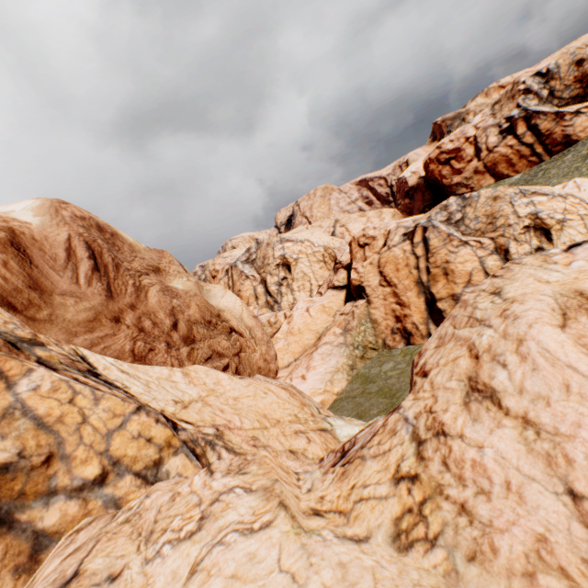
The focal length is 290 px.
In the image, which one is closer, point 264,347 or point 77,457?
point 77,457

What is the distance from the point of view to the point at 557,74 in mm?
43844

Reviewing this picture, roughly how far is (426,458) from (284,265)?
35.1m

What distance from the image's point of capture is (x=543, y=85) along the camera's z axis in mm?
45031

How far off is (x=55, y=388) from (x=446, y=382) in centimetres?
643

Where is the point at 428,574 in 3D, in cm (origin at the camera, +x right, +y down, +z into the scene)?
(107, 223, 234)

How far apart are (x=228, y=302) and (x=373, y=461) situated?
51.7 ft

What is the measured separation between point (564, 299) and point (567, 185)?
2562 centimetres

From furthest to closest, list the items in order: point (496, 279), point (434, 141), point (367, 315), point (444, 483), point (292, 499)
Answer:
1. point (434, 141)
2. point (367, 315)
3. point (496, 279)
4. point (292, 499)
5. point (444, 483)

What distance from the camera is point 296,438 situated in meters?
9.83

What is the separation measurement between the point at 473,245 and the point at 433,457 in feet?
54.9

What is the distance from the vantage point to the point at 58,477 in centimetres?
448

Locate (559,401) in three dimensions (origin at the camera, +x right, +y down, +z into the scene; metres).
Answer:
(2.36, 0.96, 2.62)

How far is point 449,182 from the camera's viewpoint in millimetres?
54844

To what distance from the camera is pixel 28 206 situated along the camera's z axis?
996 cm

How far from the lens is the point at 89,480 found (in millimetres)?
4758

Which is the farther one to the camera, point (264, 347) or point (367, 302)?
point (367, 302)

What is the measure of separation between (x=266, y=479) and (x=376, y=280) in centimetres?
1871

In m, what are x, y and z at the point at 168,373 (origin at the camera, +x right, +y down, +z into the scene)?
(-4.66, 2.95, 10.91)

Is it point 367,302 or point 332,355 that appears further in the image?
point 367,302

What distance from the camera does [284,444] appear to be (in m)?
9.34

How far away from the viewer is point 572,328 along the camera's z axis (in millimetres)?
2898

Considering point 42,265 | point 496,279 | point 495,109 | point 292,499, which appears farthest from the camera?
point 495,109
